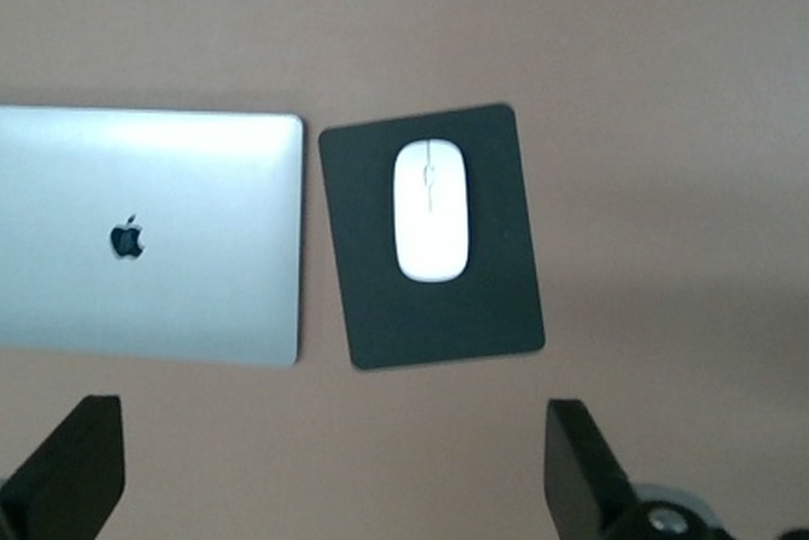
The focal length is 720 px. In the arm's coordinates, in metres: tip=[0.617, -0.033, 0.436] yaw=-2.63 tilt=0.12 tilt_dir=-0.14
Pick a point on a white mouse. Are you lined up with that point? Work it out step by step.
White mouse: pixel (429, 169)
Spot straight below the gripper: (417, 232)
Error right in the image ≈ 0.011 m
Error up in the image ≈ 0.050 m
Image right, in the arm's axes = (cos(yaw), sin(yaw)) = (cos(-2.63), sin(-2.63)) = (-0.872, -0.490)
Image up, in the arm's axes = (-sin(yaw), cos(yaw)) = (0.490, -0.872)
Move = error right × image right + error up × image up = 0.011 × (-0.872, -0.490) + 0.050 × (0.490, -0.872) = (0.015, -0.049) m
New position = tip + move = (0.617, -0.033) + (0.015, -0.049) = (0.632, -0.082) m
Distance to move = √(0.015² + (-0.049)²) = 0.051 m
Lined up (within 0.02 m)? 0.051 ≥ 0.02, so no
